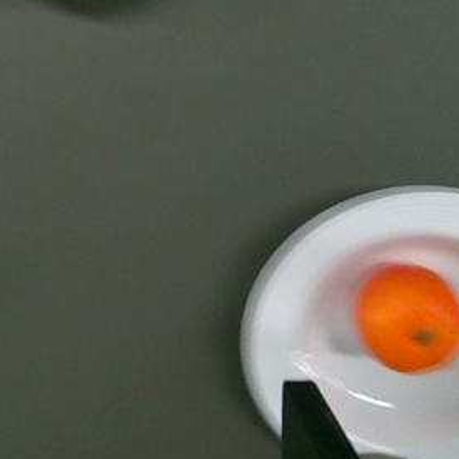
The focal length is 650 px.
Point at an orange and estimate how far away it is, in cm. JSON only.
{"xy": [411, 322], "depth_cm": 39.9}
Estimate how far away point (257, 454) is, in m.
0.501
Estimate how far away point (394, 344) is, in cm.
40.3
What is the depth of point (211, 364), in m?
0.487
